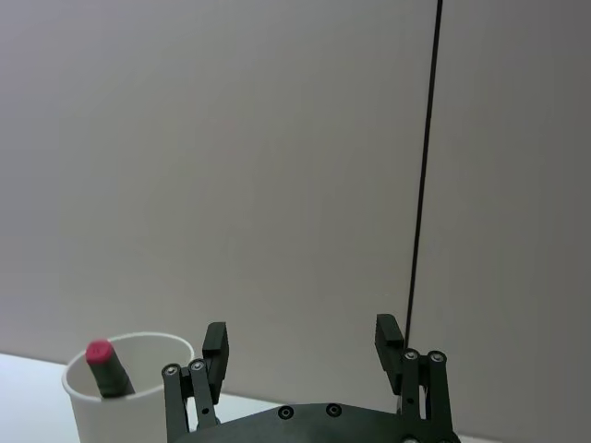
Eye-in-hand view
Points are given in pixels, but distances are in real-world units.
range the spot at pixel column 199, row 69 to the spot at pixel column 138, row 90:
68 millimetres
distance the spot at pixel column 105, row 44 to the spot at pixel column 297, row 89:
199 millimetres
closest between the spot at pixel column 586, row 206 and the spot at pixel column 119, row 133:
The spot at pixel column 586, row 206
distance from the spot at pixel column 26, row 129 to the spot at pixel column 119, row 133:
116 millimetres
the spot at pixel column 297, row 89 depth:
328 millimetres
the spot at pixel column 105, row 44 depth (from camera):
355 millimetres
